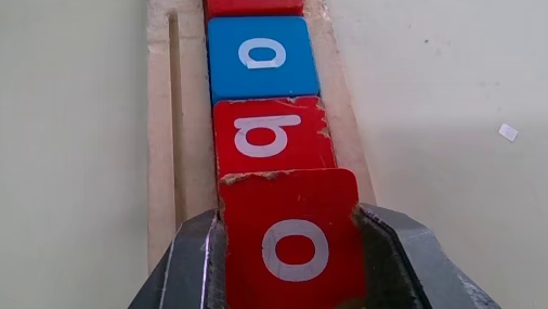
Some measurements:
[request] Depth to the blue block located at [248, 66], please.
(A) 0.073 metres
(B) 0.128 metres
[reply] B
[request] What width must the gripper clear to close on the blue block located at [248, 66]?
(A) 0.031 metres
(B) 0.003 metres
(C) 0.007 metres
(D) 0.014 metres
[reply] A
